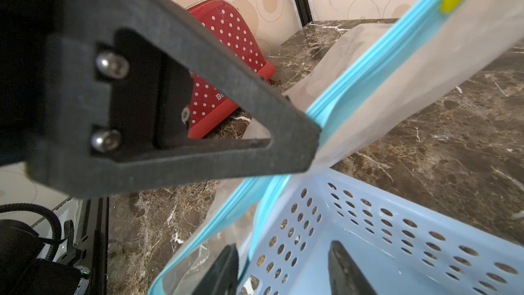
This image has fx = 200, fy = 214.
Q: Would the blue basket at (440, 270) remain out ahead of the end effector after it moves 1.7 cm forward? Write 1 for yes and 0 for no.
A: 1
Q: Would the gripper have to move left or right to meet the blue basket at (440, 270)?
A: right
